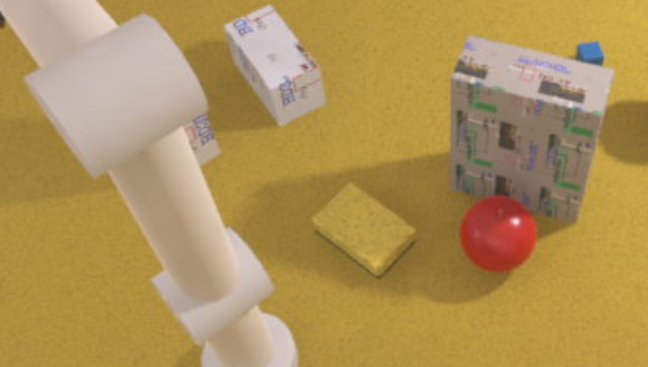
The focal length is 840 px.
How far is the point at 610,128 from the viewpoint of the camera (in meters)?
0.997

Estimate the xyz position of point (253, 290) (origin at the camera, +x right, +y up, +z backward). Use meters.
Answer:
(-0.056, -0.088, -0.721)

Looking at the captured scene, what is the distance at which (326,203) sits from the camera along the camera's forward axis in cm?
98.9

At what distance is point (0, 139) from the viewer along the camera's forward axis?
1097mm

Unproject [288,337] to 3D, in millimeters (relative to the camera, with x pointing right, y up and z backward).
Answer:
(-33, -154, -866)

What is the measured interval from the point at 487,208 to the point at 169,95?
45.9 centimetres

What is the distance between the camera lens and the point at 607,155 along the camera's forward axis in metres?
0.976

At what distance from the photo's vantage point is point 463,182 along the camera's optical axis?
37.57 inches

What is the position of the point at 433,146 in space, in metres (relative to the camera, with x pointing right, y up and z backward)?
(0.133, 0.045, -1.015)

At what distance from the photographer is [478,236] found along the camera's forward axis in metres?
0.864

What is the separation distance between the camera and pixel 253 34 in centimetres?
105.1

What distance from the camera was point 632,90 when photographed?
40.33 inches

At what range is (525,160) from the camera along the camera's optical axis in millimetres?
872
